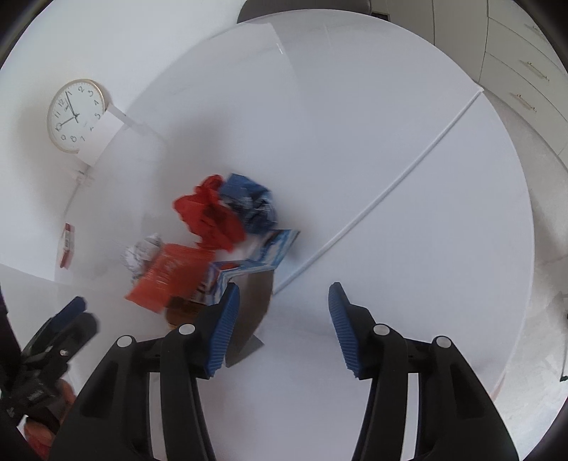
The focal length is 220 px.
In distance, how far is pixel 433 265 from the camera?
0.13 m

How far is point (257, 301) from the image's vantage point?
0.14 m

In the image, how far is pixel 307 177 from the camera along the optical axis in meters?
0.20

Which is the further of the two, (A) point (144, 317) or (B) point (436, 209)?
(A) point (144, 317)

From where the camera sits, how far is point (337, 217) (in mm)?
174

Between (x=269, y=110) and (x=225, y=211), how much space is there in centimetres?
16.0

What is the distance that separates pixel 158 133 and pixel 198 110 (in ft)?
0.36

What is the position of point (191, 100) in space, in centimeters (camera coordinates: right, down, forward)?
(-17.8, -25.9, 34.1)

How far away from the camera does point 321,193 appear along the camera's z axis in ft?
0.61

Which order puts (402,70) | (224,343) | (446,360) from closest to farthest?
(446,360) → (224,343) → (402,70)

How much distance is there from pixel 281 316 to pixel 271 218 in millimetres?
80

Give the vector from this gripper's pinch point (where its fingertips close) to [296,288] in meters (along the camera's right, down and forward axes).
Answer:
(0.009, 0.007, 0.039)

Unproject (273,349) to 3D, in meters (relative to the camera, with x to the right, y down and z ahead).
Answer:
(-0.008, 0.094, 0.159)

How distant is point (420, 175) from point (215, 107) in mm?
304

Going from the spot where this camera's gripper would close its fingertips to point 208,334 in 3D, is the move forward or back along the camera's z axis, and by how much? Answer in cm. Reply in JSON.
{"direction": "back", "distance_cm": 5.7}

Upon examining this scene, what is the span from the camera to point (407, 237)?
0.15 meters

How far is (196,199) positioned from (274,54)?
0.33m

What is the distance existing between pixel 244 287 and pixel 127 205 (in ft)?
1.01

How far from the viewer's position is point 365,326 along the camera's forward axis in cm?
7.9

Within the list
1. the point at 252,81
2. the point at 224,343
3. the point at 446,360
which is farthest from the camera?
the point at 252,81

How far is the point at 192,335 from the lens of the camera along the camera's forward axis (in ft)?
0.23

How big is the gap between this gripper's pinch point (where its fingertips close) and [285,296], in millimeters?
42

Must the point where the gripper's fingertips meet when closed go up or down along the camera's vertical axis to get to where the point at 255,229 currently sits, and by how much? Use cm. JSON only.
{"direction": "up", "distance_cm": 3.9}

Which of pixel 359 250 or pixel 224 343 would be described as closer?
pixel 224 343

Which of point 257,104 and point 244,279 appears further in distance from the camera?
point 257,104

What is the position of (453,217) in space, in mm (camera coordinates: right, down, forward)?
(137, -12, 137)

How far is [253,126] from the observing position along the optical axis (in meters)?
0.25
